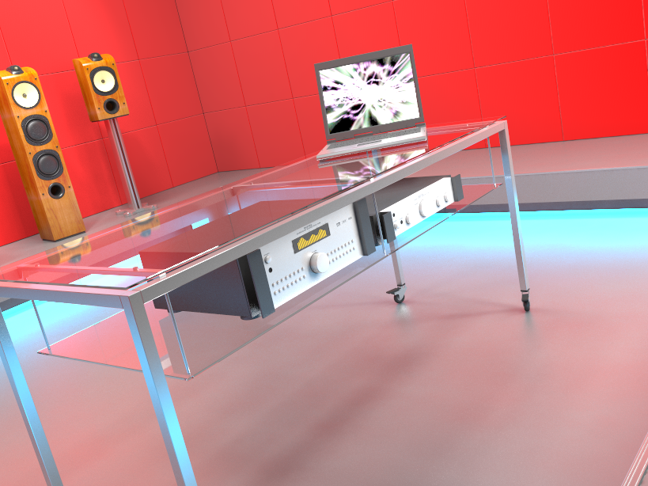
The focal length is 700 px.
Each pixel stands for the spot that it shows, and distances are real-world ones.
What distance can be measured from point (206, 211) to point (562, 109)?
116 inches

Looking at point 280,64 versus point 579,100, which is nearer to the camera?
point 579,100

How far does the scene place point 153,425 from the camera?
2.22 m

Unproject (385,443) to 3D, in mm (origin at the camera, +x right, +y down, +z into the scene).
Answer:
(162, 527, 1832)

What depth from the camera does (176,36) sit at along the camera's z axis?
567 cm

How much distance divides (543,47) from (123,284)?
3.44 meters

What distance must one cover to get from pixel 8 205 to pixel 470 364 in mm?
3563

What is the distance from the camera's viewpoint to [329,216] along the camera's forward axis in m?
1.67

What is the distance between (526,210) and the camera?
12.3 feet

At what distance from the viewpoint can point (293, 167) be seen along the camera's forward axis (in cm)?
215

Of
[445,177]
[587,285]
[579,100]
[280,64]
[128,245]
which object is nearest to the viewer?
[128,245]

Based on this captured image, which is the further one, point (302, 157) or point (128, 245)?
point (302, 157)

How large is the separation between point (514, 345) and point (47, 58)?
12.9ft

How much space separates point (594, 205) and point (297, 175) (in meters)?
2.09

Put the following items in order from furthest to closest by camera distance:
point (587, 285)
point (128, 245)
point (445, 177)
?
1. point (587, 285)
2. point (445, 177)
3. point (128, 245)

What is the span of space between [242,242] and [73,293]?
0.32m

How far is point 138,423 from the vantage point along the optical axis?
2.26m

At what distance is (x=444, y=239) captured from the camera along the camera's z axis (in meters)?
3.55

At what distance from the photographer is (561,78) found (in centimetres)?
399

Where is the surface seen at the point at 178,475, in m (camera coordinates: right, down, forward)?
(-0.26, 0.42, 1.28)

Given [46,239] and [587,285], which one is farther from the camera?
[46,239]

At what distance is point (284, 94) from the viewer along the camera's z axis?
529 cm

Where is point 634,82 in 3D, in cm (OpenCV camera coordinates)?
(169, -87, 376)
